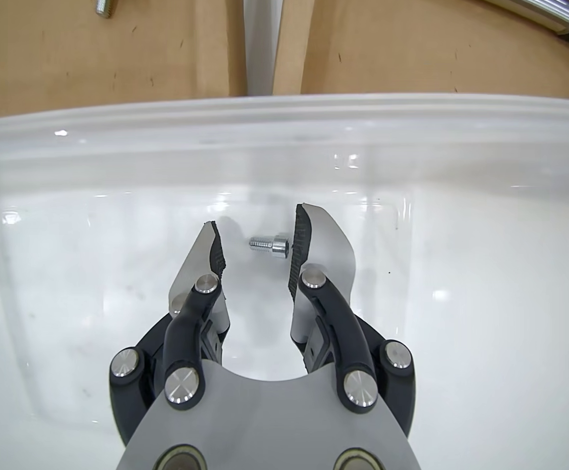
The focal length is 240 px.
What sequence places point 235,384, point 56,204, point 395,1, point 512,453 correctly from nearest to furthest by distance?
point 235,384 < point 395,1 < point 56,204 < point 512,453

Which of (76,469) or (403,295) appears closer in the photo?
(403,295)

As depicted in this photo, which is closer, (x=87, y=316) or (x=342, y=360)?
(x=342, y=360)

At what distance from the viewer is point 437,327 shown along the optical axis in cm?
15.3

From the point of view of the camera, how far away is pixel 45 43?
0.114 meters

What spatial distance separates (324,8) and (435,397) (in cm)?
25.0

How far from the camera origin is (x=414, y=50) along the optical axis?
0.386 ft

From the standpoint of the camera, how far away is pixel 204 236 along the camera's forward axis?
0.113 metres

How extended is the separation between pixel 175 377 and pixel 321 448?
3.7 centimetres

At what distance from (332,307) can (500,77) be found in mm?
161

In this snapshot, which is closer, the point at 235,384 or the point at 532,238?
the point at 235,384

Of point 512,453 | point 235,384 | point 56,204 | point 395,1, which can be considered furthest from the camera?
point 512,453

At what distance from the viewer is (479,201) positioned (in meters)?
0.138

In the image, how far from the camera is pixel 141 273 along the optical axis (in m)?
0.145

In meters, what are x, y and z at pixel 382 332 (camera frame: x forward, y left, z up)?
(0.153, -0.061, -0.062)

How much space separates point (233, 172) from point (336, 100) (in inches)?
2.67

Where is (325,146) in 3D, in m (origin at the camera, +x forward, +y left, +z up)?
(0.127, -0.021, 0.048)

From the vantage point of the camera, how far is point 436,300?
149 millimetres

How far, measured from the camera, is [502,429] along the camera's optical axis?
0.558 feet

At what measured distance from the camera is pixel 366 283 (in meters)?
0.147

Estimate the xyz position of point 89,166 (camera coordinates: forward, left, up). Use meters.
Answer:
(0.130, 0.113, 0.039)

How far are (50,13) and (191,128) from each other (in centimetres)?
10.8

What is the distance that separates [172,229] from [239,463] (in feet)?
0.394
